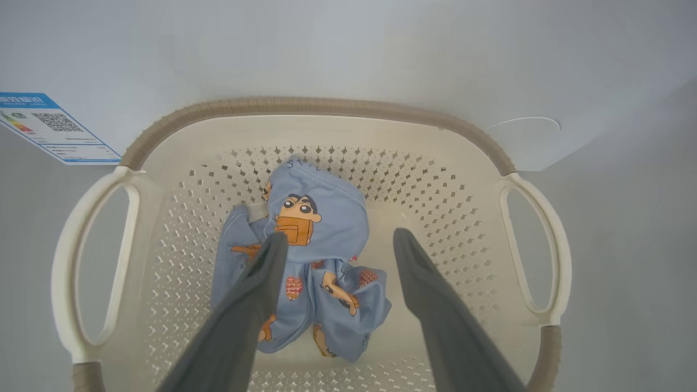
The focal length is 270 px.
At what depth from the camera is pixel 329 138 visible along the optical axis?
0.237 meters

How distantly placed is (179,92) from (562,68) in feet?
0.916

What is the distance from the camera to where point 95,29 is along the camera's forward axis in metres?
0.137

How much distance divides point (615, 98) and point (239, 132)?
33.1cm

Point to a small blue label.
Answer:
(49, 127)

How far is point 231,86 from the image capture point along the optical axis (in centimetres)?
18.6

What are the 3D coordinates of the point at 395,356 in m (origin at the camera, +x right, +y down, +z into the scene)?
(0.045, 0.163, 0.258)

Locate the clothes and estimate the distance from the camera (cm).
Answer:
(321,217), 21.9 cm

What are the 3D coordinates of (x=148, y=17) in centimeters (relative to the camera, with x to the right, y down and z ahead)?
(-10.6, -9.2, 13.5)

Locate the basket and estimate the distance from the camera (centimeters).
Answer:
[305,104], 20.5 centimeters

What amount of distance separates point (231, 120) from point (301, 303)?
155 mm

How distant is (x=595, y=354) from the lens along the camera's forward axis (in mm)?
267

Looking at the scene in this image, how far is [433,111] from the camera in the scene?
22.7cm

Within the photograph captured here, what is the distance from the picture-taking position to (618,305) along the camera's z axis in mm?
291

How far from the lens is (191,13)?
13.6 cm

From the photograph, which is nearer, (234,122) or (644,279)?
(234,122)

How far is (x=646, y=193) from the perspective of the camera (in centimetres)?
35.8

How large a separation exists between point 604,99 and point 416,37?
19.9cm

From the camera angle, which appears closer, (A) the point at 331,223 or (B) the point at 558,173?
(A) the point at 331,223

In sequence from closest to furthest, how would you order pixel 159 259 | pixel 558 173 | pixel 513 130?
1. pixel 159 259
2. pixel 513 130
3. pixel 558 173
